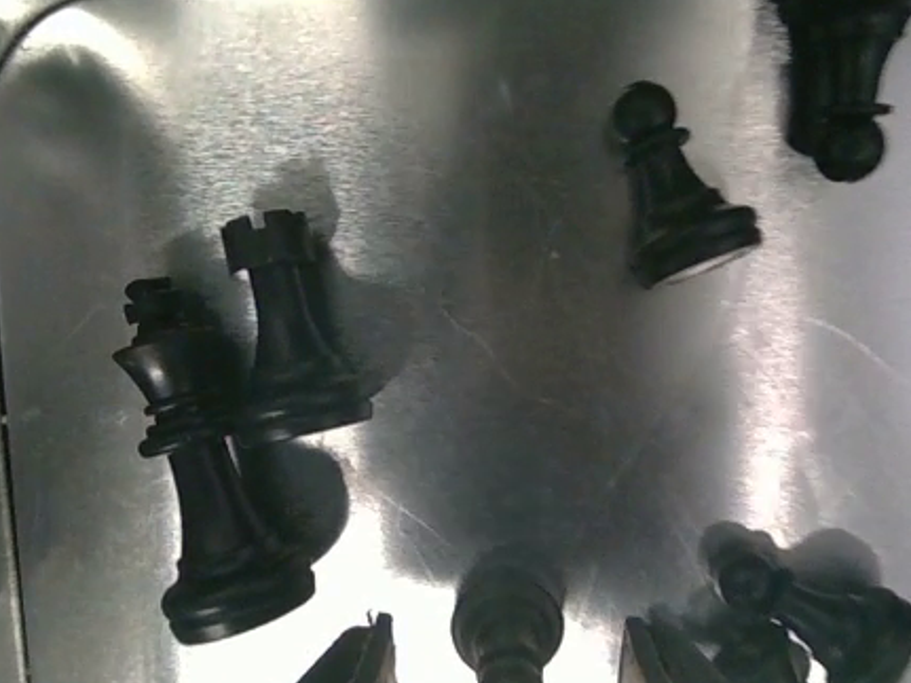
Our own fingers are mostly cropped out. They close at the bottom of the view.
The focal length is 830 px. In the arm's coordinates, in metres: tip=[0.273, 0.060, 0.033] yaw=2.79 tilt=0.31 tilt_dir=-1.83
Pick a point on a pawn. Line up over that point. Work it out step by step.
Pawn: at (688, 229)
Spot straight below the gripper: (510, 622)
Offset right in the picture ≈ 0.021 m
Offset up in the picture ≈ 0.049 m
Picture right, in the arm's axes = (cos(yaw), sin(yaw)) = (cos(2.79), sin(2.79)) = (-0.939, 0.344)
Picture up, in the arm's axes = (-sin(yaw), cos(yaw)) = (-0.344, -0.939)
Move = offset right · picture right + offset up · picture up = 0.021 · (-0.939, 0.344) + 0.049 · (-0.344, -0.939) = (-0.037, -0.039) m
Goal = tip + move = (0.273, 0.060) + (-0.037, -0.039) = (0.236, 0.021) m
Length of the move = √((-0.037)² + (-0.039)²) = 0.054 m
Already lined up (within 0.02 m)? 0.054 ≥ 0.02, so no
